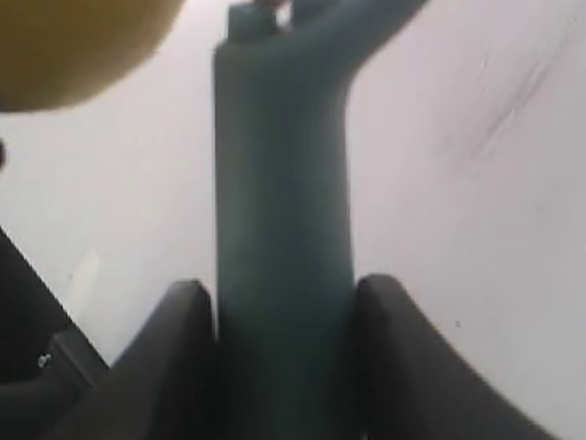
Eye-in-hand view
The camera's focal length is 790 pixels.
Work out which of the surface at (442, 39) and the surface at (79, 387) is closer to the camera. The surface at (442, 39), it seems.
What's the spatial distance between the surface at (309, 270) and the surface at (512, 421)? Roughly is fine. The distance is about 3 cm.
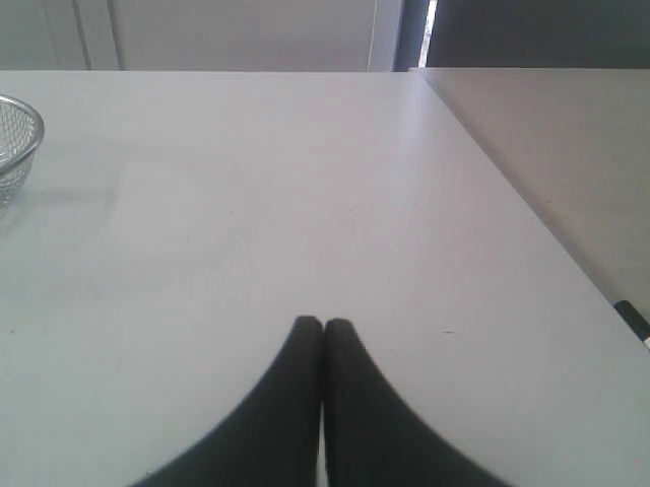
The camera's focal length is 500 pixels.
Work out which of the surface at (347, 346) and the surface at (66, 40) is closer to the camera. The surface at (347, 346), it seems.
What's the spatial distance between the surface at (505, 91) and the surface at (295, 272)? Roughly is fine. The distance is about 48 cm.
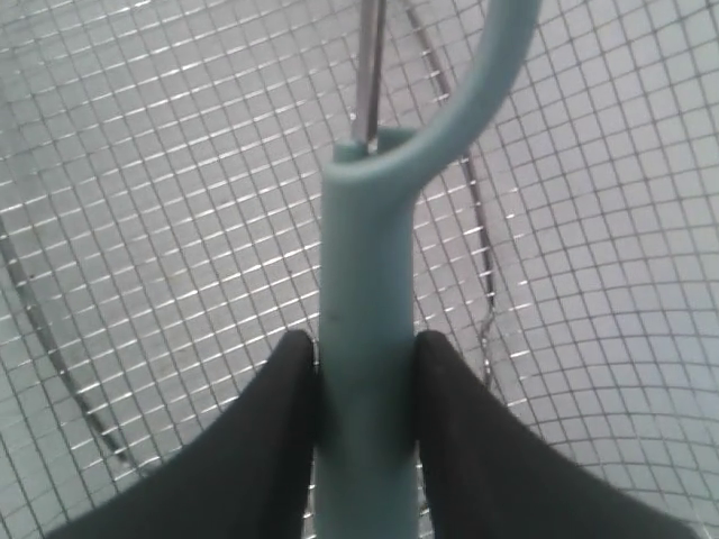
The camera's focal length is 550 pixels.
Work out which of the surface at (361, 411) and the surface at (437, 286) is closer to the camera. The surface at (361, 411), it seems.
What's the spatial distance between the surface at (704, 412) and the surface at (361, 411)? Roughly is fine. The distance is about 21 cm.
